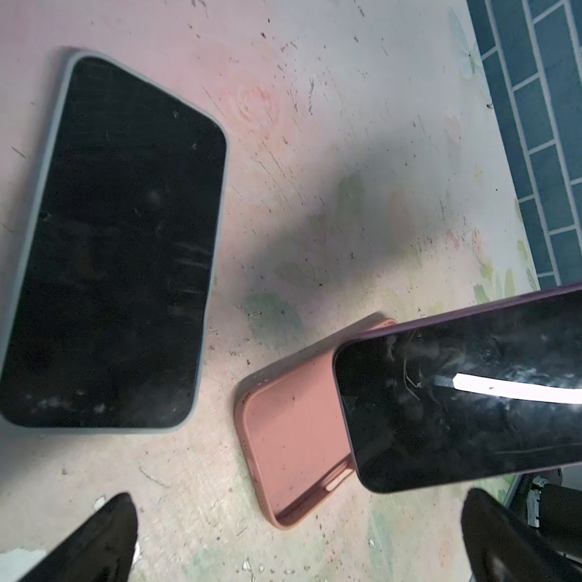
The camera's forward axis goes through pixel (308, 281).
Prompt: What is the 3D position of the phone relative to the camera, given as x, y, z in m with axes x right, y down, z forward?
Response: (0.079, 0.031, 0.128)

